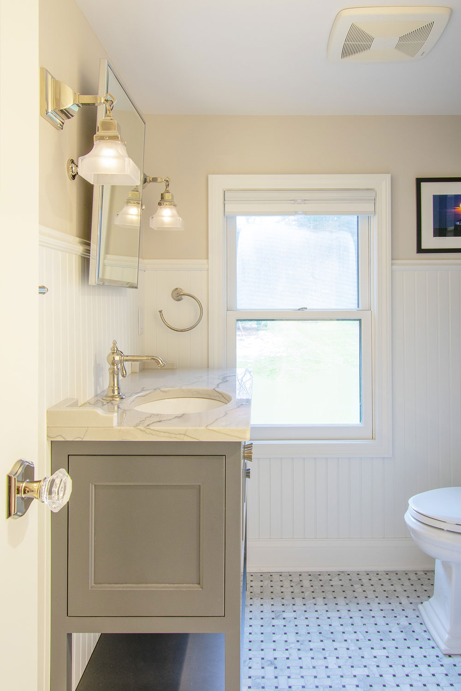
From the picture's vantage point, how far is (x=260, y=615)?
7.00ft

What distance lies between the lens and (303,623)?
2.06 meters

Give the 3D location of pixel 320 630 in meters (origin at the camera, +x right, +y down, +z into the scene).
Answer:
(0.36, 1.14, 2.02)

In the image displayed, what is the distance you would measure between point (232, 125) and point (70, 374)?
64.5 inches

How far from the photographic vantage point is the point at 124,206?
1.83 metres

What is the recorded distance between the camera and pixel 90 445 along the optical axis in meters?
1.37

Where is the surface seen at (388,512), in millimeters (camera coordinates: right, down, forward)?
(804, 848, 2584)

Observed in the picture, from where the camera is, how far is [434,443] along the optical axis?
2.59 metres

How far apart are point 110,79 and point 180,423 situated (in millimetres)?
1095

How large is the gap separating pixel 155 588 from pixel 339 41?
6.25ft

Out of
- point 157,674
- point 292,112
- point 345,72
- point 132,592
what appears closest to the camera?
point 132,592

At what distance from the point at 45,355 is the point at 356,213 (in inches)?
70.0

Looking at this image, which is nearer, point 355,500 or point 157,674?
point 157,674

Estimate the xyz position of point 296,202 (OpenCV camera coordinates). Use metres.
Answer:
(0.33, -0.72, 2.54)

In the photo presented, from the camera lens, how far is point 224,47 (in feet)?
6.33

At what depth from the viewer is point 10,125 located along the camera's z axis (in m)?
0.61

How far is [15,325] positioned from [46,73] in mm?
1004

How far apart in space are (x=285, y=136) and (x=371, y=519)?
1.99 m

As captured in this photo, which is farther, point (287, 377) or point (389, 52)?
point (287, 377)

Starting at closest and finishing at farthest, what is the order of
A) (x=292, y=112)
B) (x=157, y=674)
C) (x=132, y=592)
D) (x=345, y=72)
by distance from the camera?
(x=132, y=592) < (x=157, y=674) < (x=345, y=72) < (x=292, y=112)

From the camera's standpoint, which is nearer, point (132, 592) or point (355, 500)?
point (132, 592)

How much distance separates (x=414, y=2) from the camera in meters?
1.62

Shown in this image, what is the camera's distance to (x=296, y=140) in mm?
2557
